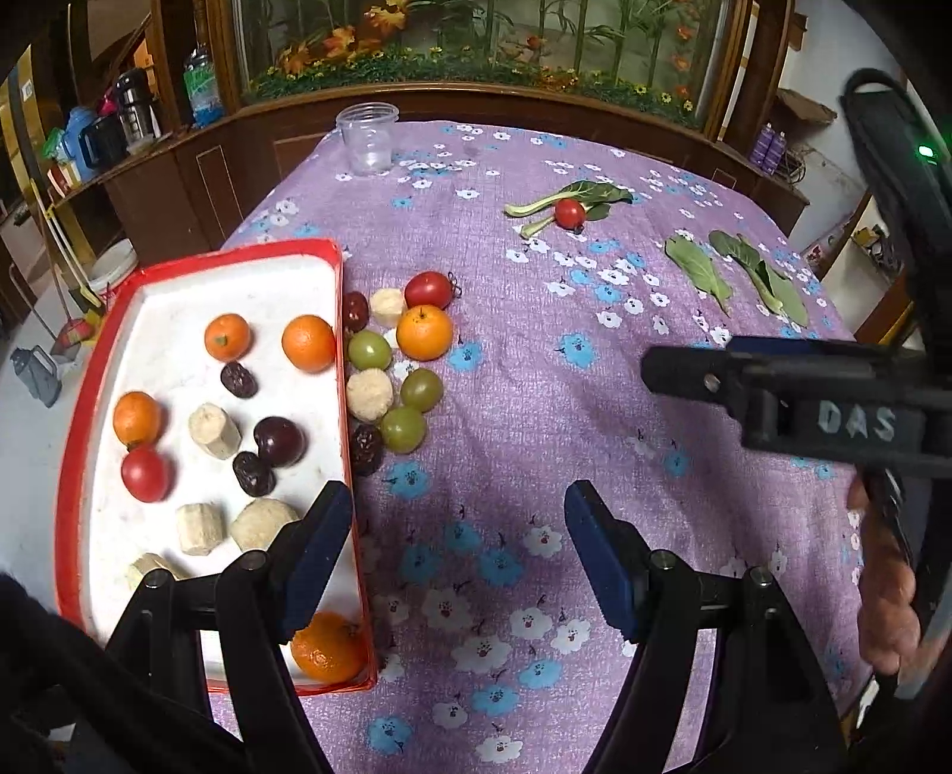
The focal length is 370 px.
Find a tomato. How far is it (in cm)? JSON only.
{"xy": [431, 289], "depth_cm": 24.5}
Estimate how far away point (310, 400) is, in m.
0.212
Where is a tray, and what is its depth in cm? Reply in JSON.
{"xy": [150, 348], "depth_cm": 21.4}
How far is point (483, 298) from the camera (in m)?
0.273
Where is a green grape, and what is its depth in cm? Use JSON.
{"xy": [421, 390], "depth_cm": 20.8}
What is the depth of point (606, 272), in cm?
30.1
